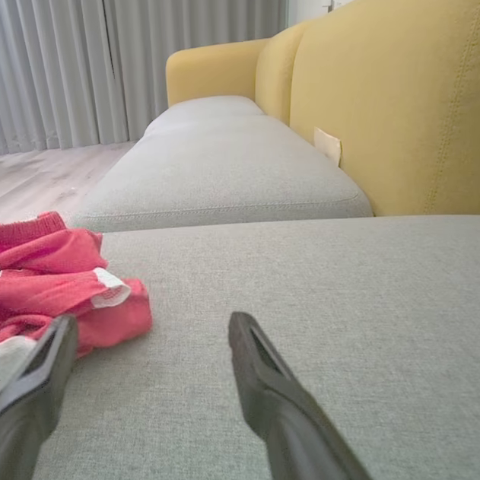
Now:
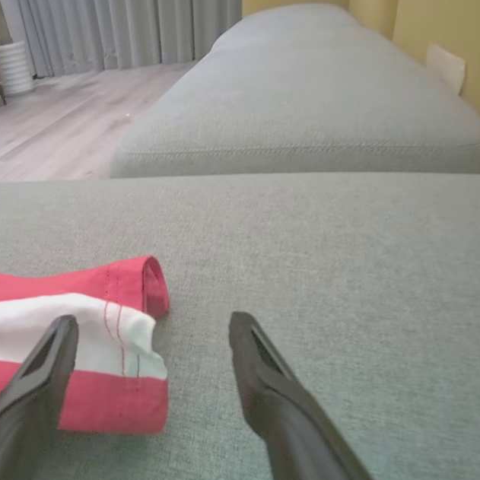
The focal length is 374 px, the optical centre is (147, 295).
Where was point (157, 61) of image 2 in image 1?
[96, 142]
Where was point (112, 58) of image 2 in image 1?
[53, 139]
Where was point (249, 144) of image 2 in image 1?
[184, 206]
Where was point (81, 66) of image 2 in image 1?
[24, 146]
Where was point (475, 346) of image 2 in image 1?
[329, 309]
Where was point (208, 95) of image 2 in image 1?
[147, 170]
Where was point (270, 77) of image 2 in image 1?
[195, 156]
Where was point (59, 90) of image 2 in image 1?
[5, 167]
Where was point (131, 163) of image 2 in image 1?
[89, 224]
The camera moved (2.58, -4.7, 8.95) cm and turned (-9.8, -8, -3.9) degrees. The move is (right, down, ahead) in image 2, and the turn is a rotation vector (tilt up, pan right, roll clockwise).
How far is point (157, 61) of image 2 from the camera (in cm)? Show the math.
Same point in image 1: (96, 142)
Lens distortion: small
With the camera's turn undone = (96, 142) rotated by (9.8, 8, 3.9) degrees = (160, 61)
Parallax in x = 160 − 157 = 3 px, too small to triangulate
Depth by eye ≈ 342.5 cm
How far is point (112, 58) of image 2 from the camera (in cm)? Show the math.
Same point in image 1: (53, 139)
Lens distortion: small
With the camera's turn undone = (53, 139) rotated by (9.8, 8, 3.9) degrees = (115, 57)
Parallax in x = 115 − 112 = 3 px, too small to triangulate
Depth by eye ≈ 352.9 cm
